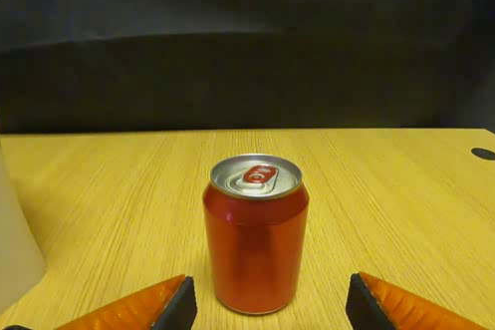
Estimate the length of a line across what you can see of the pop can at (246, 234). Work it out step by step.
Physical span ≈ 5.5 cm
Opposite edges: (206, 234), (304, 234)
Span in the image = 304 − 206 = 98 px
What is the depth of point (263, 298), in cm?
18.3
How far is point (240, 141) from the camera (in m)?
0.48
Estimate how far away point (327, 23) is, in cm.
44.2
